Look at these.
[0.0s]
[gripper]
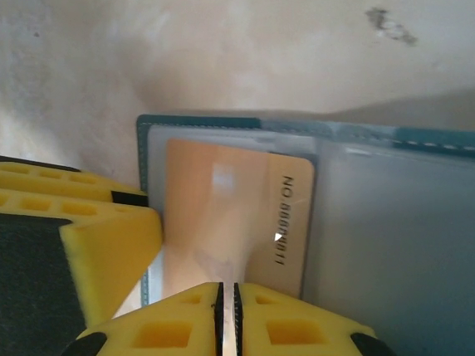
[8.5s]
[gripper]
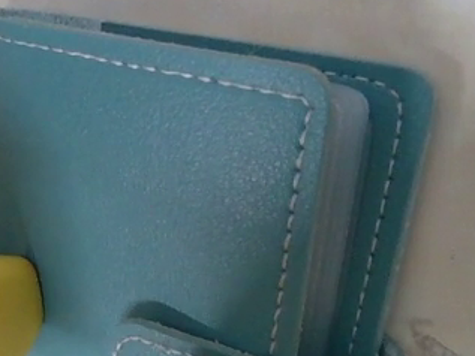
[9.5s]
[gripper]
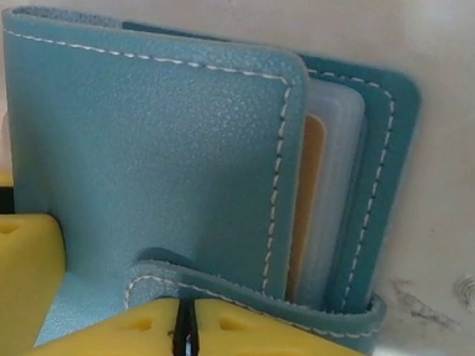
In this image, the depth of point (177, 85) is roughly 3 in.
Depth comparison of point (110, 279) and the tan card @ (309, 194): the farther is point (110, 279).
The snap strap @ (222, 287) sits 4 in from the camera.
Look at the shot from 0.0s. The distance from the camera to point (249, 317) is 3 in.
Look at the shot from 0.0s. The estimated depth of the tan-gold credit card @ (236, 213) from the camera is 4 in.
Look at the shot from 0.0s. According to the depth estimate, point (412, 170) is 3 in from the camera.
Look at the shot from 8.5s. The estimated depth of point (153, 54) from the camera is 3 in.
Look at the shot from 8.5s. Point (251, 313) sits 3 in from the camera.
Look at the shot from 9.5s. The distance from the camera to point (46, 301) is 4 in.
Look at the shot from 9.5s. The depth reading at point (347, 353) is 3 in.
